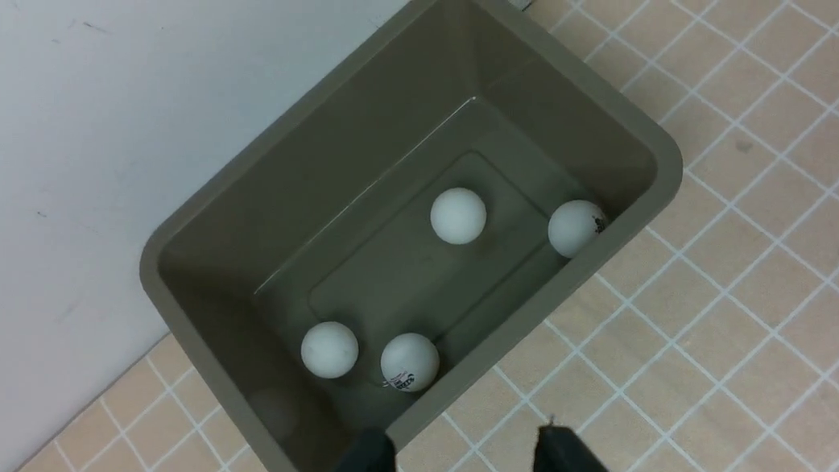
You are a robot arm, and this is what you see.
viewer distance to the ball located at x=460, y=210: 51 centimetres
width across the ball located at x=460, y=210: 4 centimetres
